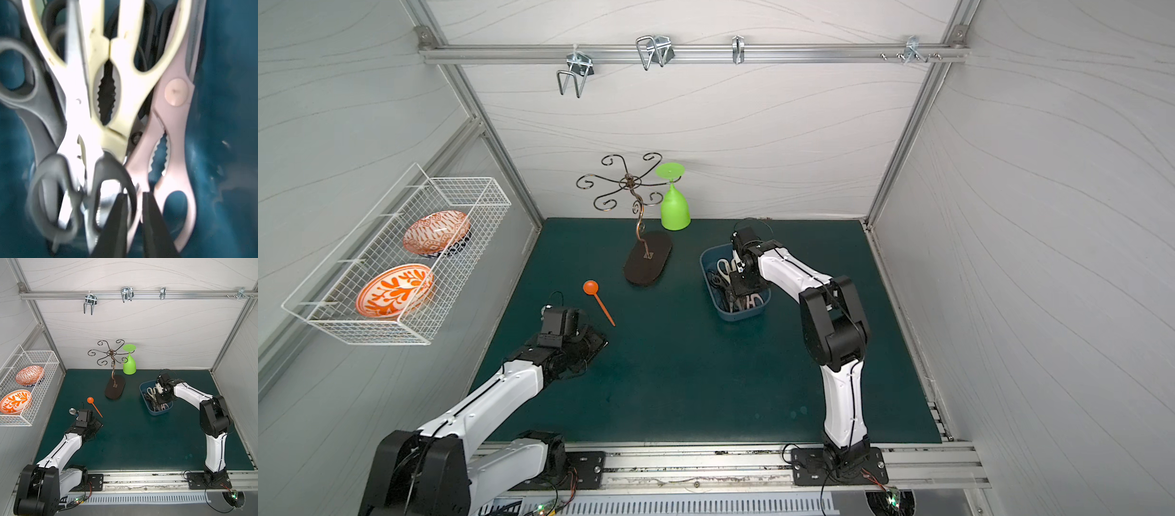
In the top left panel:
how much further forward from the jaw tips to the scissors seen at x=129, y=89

0.030 meters

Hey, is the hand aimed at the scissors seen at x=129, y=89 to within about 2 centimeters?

nope

